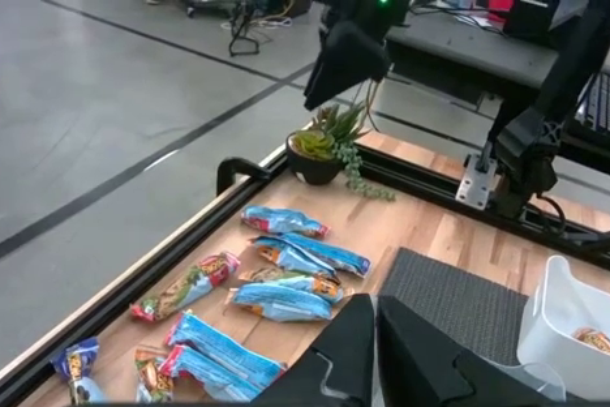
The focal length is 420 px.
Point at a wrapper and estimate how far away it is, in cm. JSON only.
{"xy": [215, 268], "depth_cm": 49.4}
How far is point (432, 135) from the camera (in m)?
2.835
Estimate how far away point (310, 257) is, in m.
0.533
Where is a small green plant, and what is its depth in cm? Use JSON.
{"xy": [313, 142], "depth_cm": 66.1}
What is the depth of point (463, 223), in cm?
68.1
